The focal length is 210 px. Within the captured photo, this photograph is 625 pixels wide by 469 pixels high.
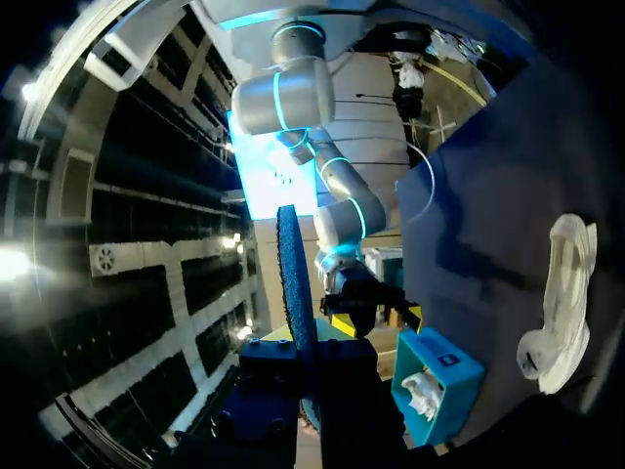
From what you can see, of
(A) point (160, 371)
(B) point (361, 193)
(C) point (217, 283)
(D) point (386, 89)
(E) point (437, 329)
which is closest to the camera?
(B) point (361, 193)

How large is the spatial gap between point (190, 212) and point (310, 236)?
183.19 inches

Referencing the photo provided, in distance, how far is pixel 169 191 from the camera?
4411 millimetres

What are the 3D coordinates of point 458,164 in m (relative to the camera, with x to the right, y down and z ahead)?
(0.425, -0.215, 0.454)

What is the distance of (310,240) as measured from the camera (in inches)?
88.50

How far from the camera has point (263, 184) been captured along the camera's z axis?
5.557 ft

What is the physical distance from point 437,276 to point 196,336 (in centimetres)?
622.3

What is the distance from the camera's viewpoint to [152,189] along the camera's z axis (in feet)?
12.639

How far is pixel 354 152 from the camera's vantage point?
2085 millimetres

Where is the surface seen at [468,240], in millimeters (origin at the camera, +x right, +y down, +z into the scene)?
(434, 4, 449)

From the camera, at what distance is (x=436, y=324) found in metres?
0.612

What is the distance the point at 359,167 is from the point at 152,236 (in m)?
4.705

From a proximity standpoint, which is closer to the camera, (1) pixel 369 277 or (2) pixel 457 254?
(1) pixel 369 277

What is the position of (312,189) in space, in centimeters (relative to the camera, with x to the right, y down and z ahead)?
(1.2, -43.9, 177.1)

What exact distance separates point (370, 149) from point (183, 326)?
576.4 cm

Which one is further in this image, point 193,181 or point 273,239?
point 193,181

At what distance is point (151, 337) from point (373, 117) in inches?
228.05

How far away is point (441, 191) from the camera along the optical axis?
0.569m

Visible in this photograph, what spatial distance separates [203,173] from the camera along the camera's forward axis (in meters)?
5.755

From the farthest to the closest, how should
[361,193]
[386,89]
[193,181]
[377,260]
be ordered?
[193,181] > [386,89] > [377,260] > [361,193]

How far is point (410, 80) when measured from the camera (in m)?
1.508

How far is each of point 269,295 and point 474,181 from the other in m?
2.436

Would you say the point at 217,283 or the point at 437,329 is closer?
the point at 437,329
